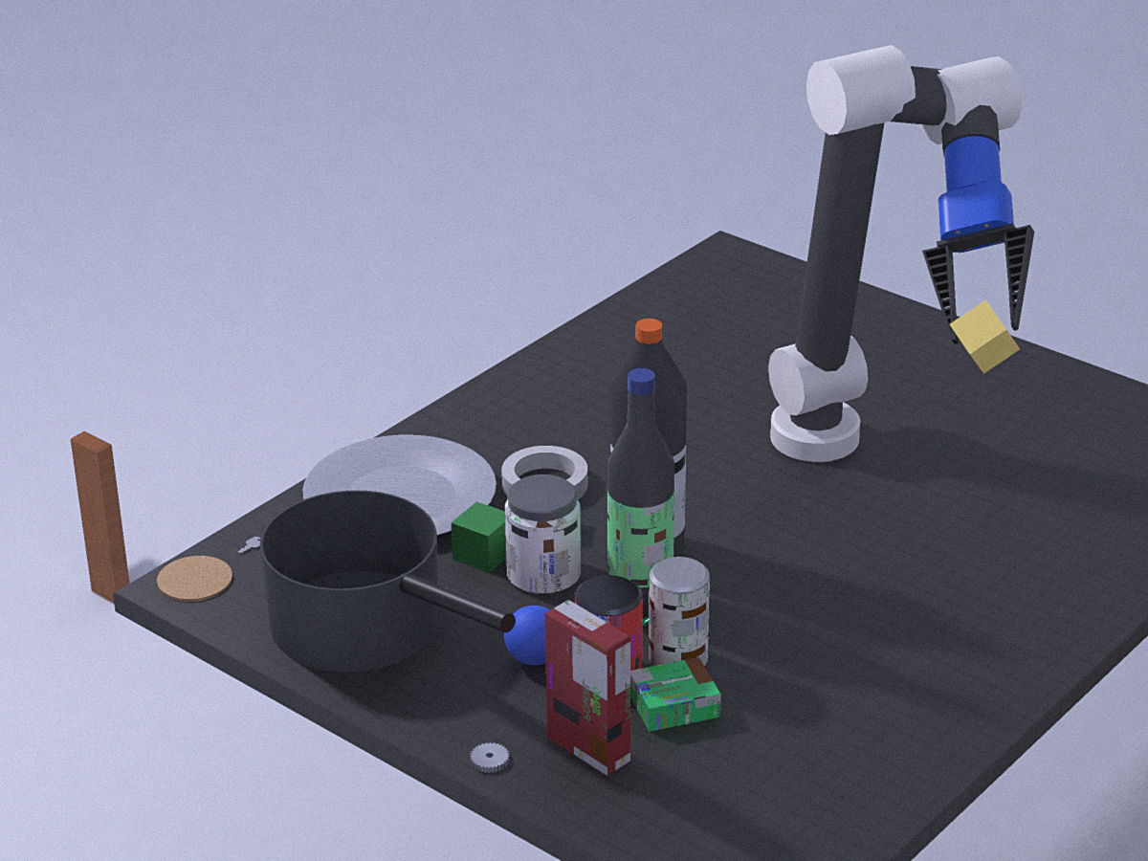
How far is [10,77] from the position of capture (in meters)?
6.43

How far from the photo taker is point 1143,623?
9.327 feet

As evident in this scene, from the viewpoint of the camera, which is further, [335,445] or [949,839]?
[335,445]

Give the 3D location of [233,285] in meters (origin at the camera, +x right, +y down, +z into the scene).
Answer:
(-0.749, -0.319, 5.455)

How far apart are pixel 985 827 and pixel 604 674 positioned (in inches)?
60.52

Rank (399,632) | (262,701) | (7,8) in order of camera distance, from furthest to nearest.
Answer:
1. (7,8)
2. (262,701)
3. (399,632)

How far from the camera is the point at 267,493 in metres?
4.75

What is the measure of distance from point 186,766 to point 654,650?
1520mm

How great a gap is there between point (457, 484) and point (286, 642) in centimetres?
38.8

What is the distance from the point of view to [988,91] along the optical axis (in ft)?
9.42

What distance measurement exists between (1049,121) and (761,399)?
10.137ft

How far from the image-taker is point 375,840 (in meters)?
3.90

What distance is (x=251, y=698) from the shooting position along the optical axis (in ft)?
13.81

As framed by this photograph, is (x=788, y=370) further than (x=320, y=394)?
No

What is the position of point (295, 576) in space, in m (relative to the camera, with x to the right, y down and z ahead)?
(-0.327, 0.171, 2.901)

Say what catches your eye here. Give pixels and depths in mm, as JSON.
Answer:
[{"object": "can", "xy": [678, 611], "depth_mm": 2714}, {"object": "ball", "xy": [528, 635], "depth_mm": 2745}]

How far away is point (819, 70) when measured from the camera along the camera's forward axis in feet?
9.33

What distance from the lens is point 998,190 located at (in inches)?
110.52
